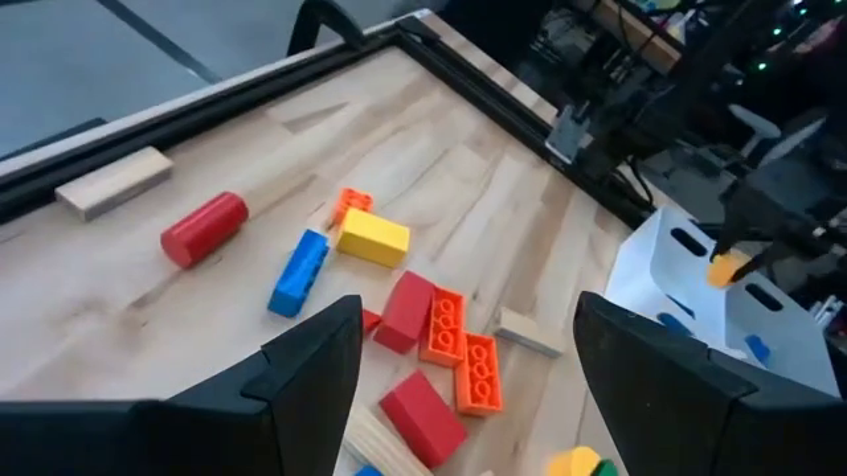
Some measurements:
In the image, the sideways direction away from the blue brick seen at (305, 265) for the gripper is right.
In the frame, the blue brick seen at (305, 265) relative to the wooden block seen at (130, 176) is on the right.
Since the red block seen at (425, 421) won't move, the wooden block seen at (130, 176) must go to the right in the image to meet it.
